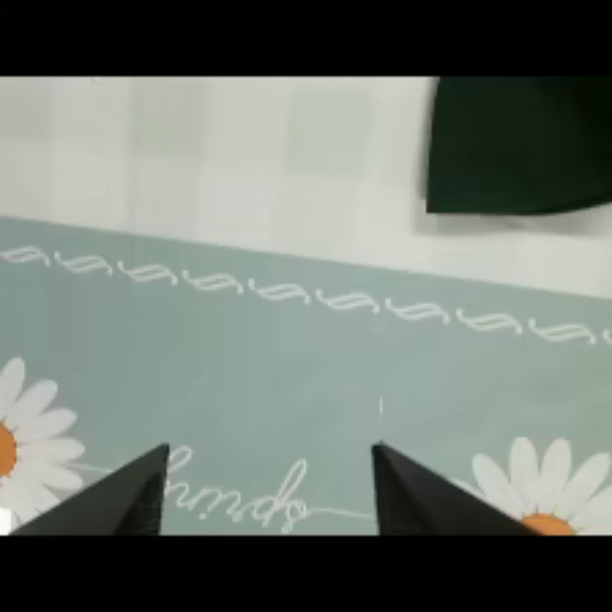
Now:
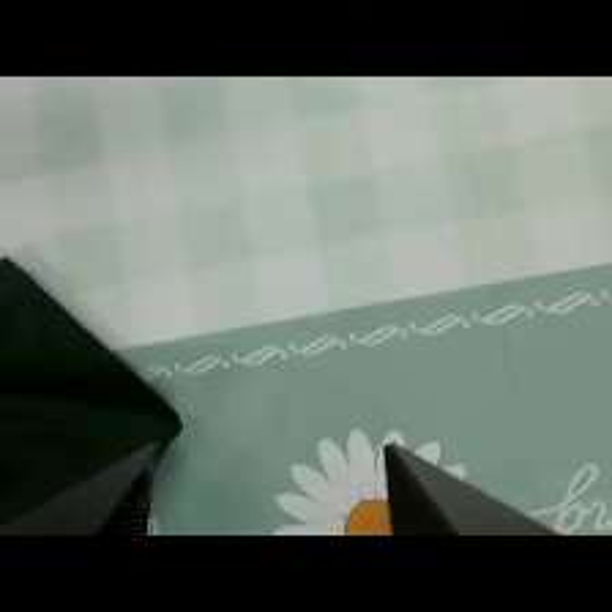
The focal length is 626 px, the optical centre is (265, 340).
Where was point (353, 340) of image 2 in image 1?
[603, 336]
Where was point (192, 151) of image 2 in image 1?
out of view
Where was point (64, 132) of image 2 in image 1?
out of view
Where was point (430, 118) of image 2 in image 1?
out of view
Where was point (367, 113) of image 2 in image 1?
out of view
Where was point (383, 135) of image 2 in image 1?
out of view
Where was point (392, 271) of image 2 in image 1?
out of view
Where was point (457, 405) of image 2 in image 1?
out of view
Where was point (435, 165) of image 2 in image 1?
out of view
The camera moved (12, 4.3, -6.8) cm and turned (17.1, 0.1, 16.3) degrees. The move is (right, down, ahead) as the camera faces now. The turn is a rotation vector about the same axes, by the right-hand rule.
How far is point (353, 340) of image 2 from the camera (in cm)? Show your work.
Match in image 1: (603, 336)
Lens distortion: small
Without the rotation = (603, 336) rotated by (-17.1, -0.1, -16.3) degrees = (620, 426)
Disparity in x = 620 - 353 = 267 px
Pixels from centre = 620 - 265 = 355 px
Depth = (focal length * move right - pixels from centre * move ahead) / disparity = (626 * 12 - 355 * (-6.8)) / 267 = (7512 - (-2414)) / 267 = 9926 / 267 = 37.2 cm
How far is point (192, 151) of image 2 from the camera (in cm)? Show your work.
Match in image 1: out of view, so can't triangulate
Depth ~ 39.3 cm
